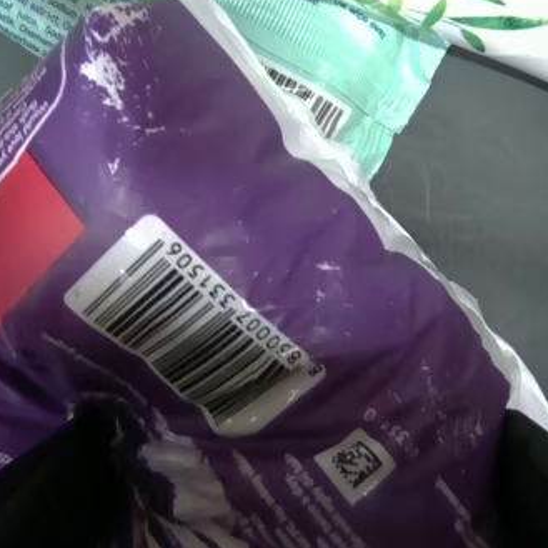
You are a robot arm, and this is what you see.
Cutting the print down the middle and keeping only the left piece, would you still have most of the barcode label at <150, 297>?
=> Yes
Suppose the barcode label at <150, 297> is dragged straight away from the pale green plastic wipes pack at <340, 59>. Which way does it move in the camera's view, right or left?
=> Left
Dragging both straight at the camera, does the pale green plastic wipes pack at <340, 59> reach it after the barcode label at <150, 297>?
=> Yes
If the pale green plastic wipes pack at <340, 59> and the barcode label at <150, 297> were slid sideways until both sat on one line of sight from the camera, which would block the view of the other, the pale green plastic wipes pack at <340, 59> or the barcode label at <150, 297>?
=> The barcode label
